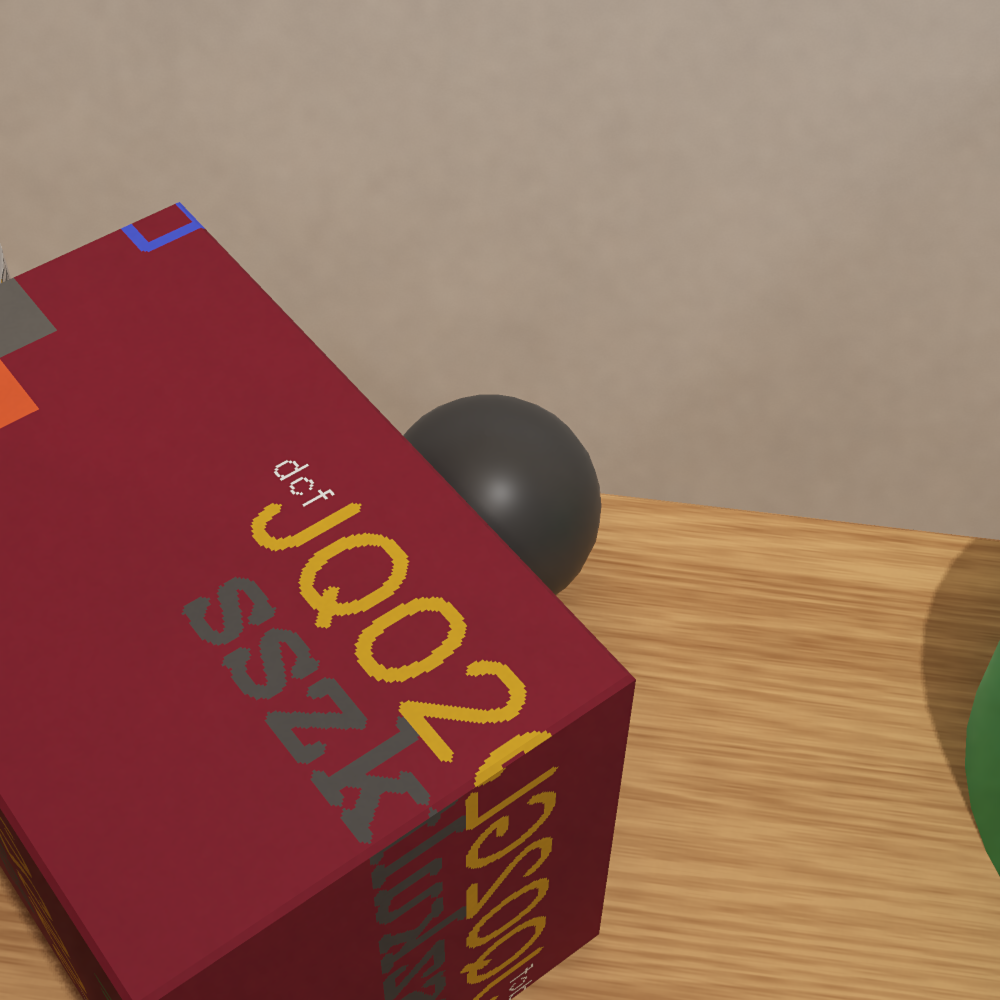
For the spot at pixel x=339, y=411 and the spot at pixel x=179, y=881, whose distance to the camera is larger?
spot at pixel x=339, y=411

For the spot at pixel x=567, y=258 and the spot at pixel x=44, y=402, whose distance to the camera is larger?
spot at pixel x=567, y=258

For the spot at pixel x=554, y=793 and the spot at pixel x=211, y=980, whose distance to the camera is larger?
spot at pixel x=554, y=793

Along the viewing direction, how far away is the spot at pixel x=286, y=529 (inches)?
8.5

